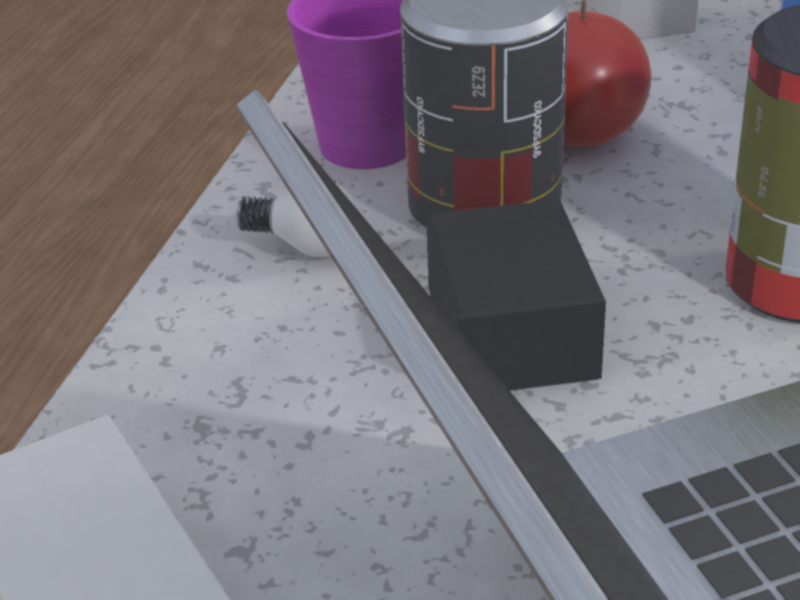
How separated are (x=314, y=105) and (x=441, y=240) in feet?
0.496

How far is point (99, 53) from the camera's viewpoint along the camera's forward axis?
237.4 centimetres

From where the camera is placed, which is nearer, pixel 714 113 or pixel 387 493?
pixel 387 493

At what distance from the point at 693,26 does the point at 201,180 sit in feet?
4.175

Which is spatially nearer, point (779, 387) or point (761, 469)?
point (761, 469)

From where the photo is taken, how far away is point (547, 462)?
0.399 m

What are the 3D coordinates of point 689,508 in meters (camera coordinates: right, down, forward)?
(0.103, 0.074, 0.518)

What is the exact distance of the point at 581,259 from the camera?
0.594 meters

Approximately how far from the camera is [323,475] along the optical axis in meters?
0.557

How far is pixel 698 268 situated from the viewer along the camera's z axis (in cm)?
65.9

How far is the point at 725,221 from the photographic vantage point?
68.9cm

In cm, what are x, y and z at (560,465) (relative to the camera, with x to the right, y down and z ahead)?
(5.0, 5.2, 45.5)

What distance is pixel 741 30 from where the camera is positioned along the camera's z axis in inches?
33.51

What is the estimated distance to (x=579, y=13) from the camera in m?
0.729

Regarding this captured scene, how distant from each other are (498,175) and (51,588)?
28.6 cm

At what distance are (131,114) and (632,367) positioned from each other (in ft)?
5.591
